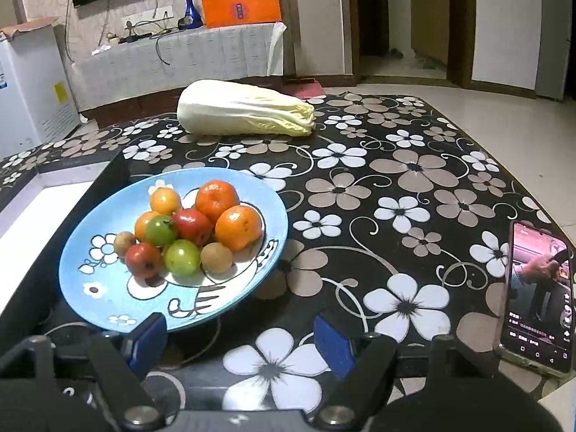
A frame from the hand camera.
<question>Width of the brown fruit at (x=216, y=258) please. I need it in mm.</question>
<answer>26 mm.</answer>
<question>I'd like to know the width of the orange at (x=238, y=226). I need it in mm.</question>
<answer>40 mm.</answer>
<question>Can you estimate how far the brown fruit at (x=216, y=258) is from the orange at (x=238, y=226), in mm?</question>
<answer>32 mm.</answer>
